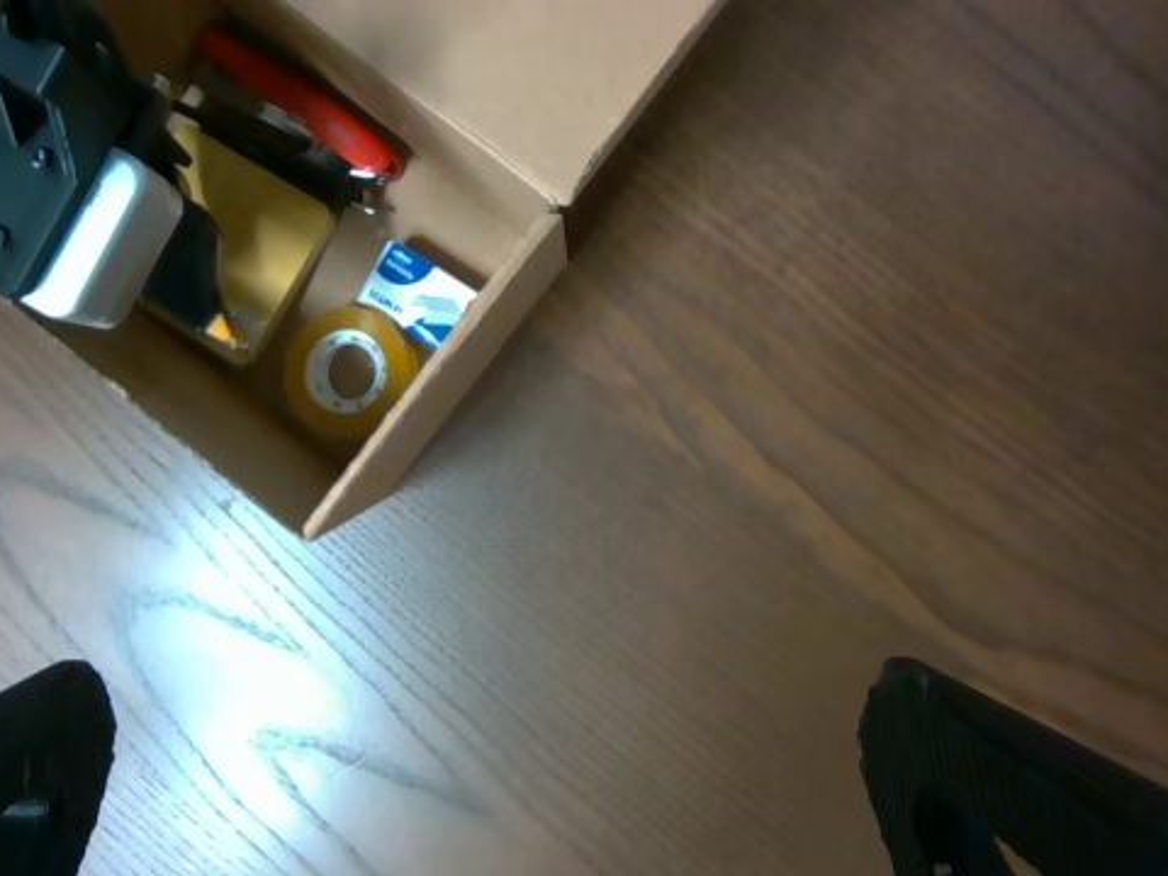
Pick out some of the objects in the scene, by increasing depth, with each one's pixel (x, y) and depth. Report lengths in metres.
1. cardboard box: [504, 110]; 0.238 m
2. red utility knife: [368, 154]; 0.324 m
3. blue and white box: [424, 300]; 0.327 m
4. yellow tape roll: [390, 363]; 0.334 m

